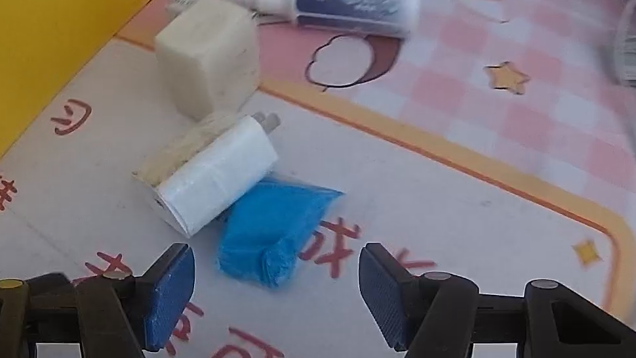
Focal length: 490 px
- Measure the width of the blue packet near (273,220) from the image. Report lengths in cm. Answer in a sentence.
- I'd estimate 3.3 centimetres.
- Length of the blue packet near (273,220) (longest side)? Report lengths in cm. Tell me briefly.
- Best guess, 4.7 centimetres.
